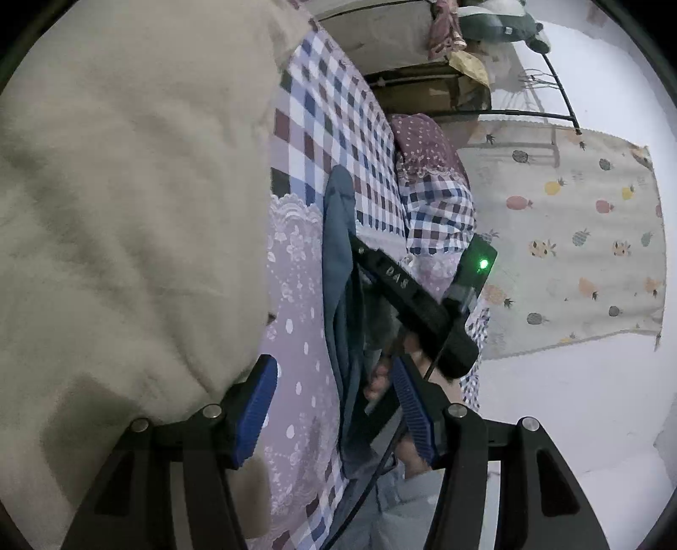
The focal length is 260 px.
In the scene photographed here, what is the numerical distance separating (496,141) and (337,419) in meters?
1.387

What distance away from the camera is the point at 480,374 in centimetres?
116.2

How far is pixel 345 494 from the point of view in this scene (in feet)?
0.851

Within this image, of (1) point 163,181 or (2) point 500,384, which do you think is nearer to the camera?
(1) point 163,181

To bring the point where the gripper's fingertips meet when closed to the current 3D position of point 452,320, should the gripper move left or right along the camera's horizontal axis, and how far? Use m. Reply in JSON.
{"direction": "right", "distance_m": 0.094}

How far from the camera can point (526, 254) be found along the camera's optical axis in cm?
99.9

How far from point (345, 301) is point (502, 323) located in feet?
3.926

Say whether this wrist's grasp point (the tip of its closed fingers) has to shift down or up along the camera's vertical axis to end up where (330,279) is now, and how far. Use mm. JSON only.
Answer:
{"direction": "up", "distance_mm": 45}

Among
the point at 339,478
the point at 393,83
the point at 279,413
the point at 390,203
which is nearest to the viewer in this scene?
the point at 279,413

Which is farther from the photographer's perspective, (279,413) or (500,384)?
(500,384)

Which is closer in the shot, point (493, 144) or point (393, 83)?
point (393, 83)

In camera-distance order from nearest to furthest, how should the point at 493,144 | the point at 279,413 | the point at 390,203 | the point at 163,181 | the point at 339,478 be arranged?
the point at 163,181 → the point at 279,413 → the point at 339,478 → the point at 390,203 → the point at 493,144

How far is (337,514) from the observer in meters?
0.228

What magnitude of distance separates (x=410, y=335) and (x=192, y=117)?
0.199 m

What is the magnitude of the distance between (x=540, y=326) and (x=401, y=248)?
1.033 metres

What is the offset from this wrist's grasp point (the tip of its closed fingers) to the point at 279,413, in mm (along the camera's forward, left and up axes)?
(13, 33, -39)

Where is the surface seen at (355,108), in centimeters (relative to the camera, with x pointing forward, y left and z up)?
(33.6, -3.5, 28.9)

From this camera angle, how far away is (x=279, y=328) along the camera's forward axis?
151 mm

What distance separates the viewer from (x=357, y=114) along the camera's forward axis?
13.63 inches

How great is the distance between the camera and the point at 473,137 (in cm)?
99.2

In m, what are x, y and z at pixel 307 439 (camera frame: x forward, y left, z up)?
(0.175, 0.020, -0.113)

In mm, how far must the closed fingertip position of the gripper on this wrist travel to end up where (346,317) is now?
118

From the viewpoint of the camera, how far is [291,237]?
0.555ft

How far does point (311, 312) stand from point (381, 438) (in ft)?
0.439

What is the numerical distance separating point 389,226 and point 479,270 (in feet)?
1.066

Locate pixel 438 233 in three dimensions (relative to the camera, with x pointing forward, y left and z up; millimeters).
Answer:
(660, -289, 159)

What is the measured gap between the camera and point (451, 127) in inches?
39.55
